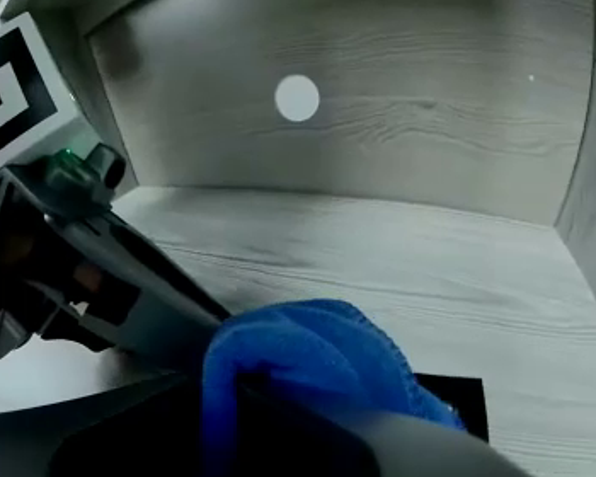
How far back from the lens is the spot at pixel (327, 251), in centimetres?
23
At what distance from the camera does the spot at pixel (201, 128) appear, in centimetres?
32
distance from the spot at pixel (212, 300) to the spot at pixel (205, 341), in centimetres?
5
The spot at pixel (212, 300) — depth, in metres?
0.16
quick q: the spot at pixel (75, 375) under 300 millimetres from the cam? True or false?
True.
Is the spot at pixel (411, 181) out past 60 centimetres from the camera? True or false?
False.
